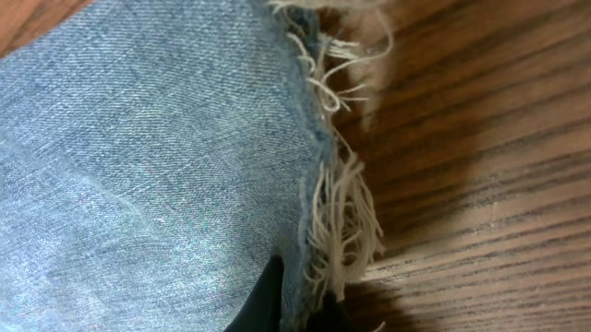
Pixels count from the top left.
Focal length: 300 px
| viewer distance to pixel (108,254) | 10.9 centimeters. |
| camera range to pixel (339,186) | 7.7 centimeters. |
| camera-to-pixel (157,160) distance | 8.7 centimeters. |
